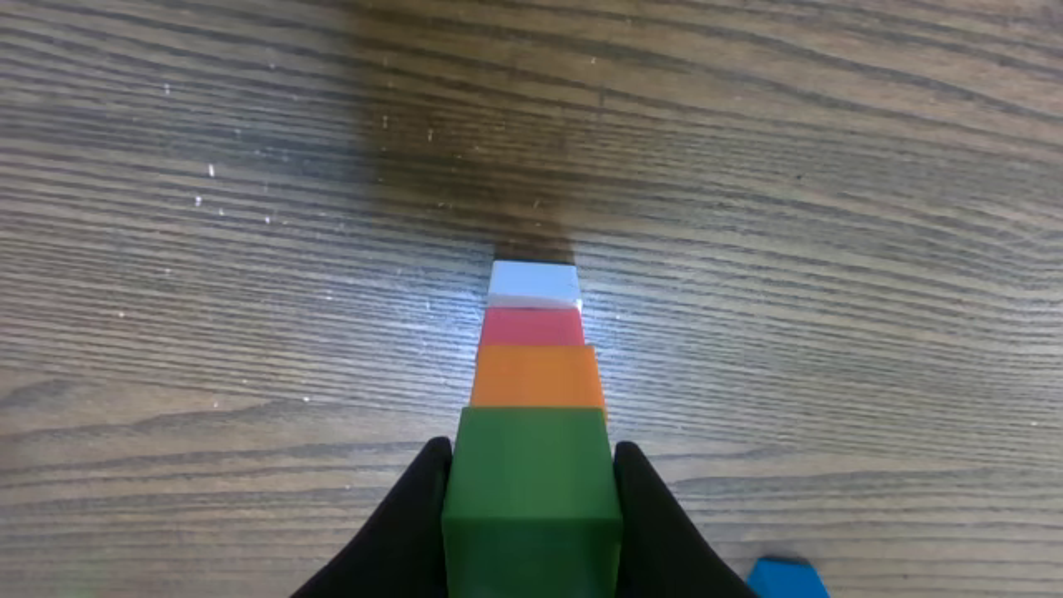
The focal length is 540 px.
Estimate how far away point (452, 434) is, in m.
0.197
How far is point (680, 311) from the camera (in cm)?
17.8
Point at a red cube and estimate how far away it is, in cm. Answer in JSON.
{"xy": [535, 326], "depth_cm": 13.8}
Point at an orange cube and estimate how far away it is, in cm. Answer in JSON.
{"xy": [535, 381], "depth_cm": 10.9}
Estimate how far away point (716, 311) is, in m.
0.178
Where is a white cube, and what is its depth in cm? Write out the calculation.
Location: (535, 284)
Endpoints: (490, 282), (578, 285)
Apparent size = sqrt((578 - 490)^2 + (285 - 282)^2) = 88 px
True size: about 2.6 cm
Depth = focal length * true size / apparent size = 540 * 2.6 / 88 = 16.0 cm
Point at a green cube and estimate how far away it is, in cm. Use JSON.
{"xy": [530, 489], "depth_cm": 8.4}
